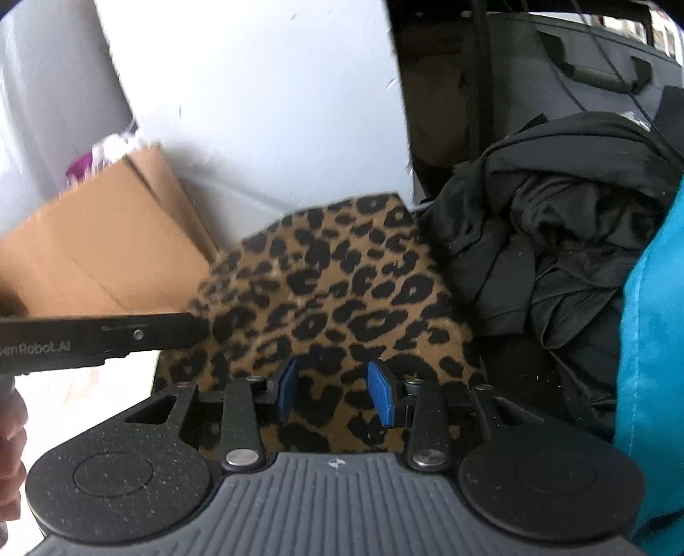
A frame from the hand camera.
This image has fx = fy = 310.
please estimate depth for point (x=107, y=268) It's 328 millimetres away.
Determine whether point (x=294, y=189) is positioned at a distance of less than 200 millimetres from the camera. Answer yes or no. no
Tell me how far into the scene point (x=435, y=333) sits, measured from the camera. The camera is 182 millimetres from point (x=435, y=333).
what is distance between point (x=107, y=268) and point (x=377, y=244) Roughly 341 millimetres in a straight line.
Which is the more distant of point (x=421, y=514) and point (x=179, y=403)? I'd go with point (x=179, y=403).
